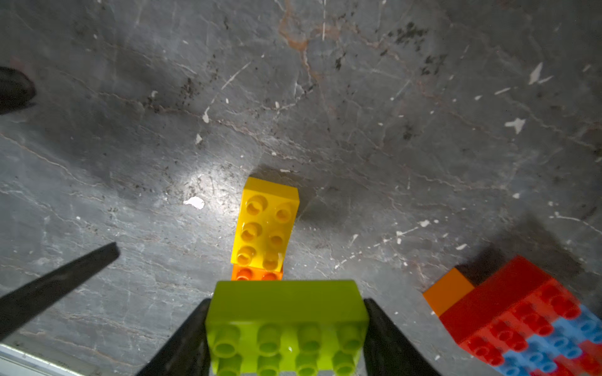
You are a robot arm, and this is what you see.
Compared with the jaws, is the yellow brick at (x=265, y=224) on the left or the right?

Left.

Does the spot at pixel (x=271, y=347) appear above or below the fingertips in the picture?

Below.

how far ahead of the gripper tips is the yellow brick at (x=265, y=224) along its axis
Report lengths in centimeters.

About 3.7 centimeters.

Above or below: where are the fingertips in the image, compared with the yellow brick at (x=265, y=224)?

Below.

